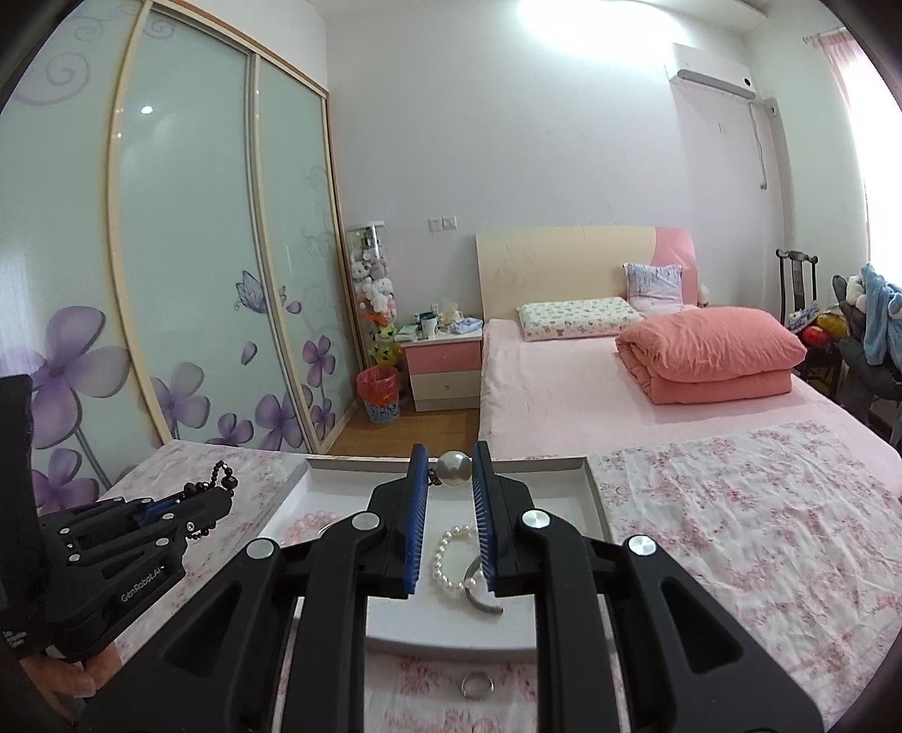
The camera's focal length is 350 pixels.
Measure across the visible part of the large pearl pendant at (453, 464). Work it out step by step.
True size ≈ 1.3 cm
Endpoints: (453, 450), (453, 485)
Size in pixels = 485 − 450 = 35 px
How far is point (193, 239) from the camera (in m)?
0.95
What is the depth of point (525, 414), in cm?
110.0
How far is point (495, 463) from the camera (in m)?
0.35
